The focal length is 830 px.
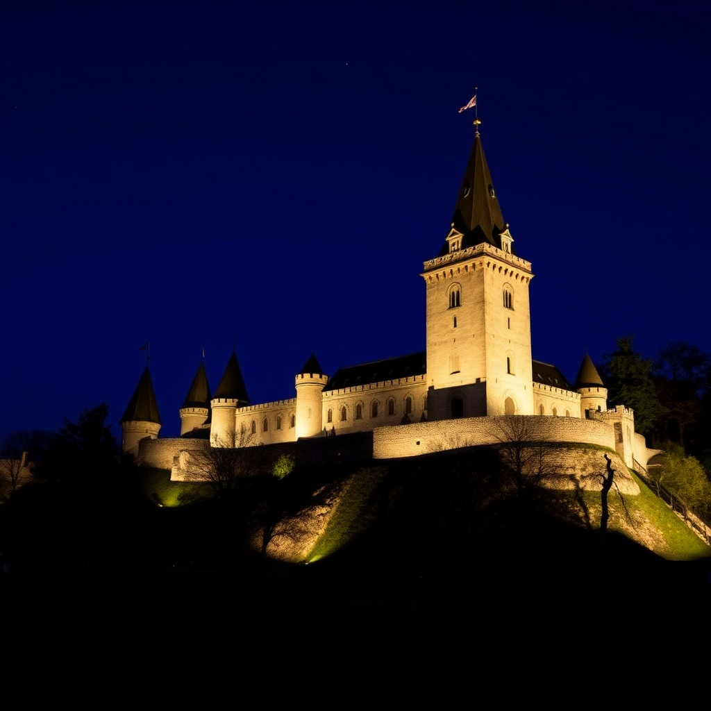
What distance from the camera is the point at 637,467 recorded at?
6488cm

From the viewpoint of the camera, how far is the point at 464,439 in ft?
196

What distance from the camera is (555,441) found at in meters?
57.1

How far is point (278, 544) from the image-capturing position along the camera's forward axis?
53.8 metres

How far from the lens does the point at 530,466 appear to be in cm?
5362

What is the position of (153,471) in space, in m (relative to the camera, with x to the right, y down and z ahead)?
(-19.54, 11.20, 79.94)

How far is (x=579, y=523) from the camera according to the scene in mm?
48031

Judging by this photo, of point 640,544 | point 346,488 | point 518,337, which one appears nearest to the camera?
point 640,544

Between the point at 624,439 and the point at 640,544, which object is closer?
the point at 640,544

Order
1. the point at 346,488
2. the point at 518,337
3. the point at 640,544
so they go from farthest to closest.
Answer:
the point at 518,337 > the point at 346,488 > the point at 640,544

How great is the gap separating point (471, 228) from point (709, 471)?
2886 centimetres

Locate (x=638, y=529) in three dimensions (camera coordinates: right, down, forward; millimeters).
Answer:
(17040, 10475, 49688)

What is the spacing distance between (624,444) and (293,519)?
27091 millimetres

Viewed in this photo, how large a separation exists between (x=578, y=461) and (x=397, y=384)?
83.5 feet

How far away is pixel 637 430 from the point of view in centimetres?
7900

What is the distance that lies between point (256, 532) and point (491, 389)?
2352 cm

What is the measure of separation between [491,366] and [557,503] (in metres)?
20.1

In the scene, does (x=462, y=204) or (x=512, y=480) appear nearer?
(x=512, y=480)

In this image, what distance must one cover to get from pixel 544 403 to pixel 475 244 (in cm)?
1598

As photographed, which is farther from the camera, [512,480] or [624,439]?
[624,439]

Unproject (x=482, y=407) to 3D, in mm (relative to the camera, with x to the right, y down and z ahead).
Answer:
(10290, 4257, 67000)

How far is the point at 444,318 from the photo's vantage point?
238ft

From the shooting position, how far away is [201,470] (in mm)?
75938
